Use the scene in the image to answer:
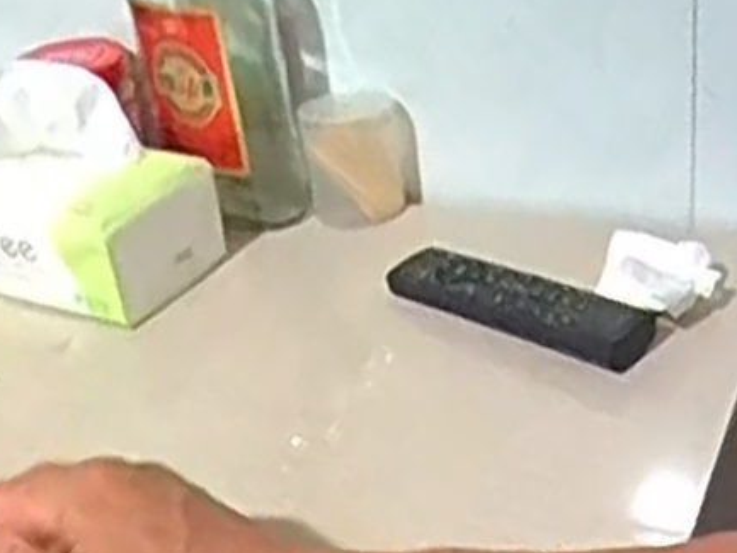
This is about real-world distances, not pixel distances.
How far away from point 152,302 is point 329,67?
0.180 metres

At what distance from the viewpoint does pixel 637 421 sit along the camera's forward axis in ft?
1.953

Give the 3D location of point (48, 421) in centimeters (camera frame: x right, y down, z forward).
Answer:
(-16.1, 7.3, 66.8)

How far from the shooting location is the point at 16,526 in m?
0.456

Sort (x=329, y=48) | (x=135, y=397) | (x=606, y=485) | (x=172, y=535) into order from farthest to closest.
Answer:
(x=329, y=48)
(x=135, y=397)
(x=606, y=485)
(x=172, y=535)

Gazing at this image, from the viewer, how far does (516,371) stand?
629 mm

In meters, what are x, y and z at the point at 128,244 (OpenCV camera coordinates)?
(-0.128, -0.017, 0.708)

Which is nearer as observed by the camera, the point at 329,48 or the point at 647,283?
the point at 647,283

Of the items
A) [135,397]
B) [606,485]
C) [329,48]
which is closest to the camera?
[606,485]

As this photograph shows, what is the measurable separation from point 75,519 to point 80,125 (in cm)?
34.2

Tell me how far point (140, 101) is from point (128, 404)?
0.218 m

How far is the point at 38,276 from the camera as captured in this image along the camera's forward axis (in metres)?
0.724

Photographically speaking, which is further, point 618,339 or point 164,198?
point 164,198

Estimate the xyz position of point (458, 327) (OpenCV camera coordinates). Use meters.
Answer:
(0.046, 0.026, 0.668)

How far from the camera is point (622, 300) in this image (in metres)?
0.628

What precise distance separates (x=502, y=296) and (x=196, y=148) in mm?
223

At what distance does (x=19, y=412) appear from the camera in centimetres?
66.8

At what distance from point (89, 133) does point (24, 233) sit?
6.8 centimetres

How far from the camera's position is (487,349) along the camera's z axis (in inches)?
25.61

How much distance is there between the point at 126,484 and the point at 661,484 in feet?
0.835

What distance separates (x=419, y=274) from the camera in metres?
0.690

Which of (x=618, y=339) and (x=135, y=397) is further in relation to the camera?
(x=135, y=397)

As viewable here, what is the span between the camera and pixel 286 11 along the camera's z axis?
77.3cm
